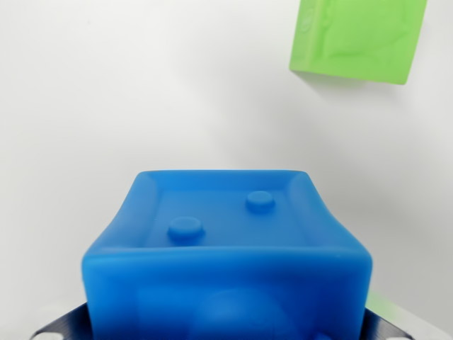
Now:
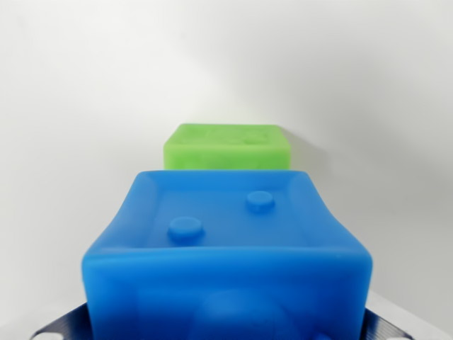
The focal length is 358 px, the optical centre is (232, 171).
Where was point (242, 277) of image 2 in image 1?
moved
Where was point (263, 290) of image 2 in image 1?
moved
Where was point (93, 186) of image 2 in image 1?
[214, 32]
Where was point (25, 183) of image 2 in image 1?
[153, 20]
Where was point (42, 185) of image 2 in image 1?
[168, 25]
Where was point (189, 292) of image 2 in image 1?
moved
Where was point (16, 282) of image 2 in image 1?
[123, 122]
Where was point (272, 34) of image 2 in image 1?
out of view
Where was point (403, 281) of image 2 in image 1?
out of view
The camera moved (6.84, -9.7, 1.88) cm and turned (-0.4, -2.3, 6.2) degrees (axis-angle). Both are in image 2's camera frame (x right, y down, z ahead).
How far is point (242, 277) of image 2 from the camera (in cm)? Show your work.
Same point in image 1: it moved, so can't triangulate
Estimated depth: about 7.1 cm
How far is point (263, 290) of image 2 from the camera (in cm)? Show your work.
Same point in image 1: it moved, so can't triangulate
Estimated depth: about 7.2 cm
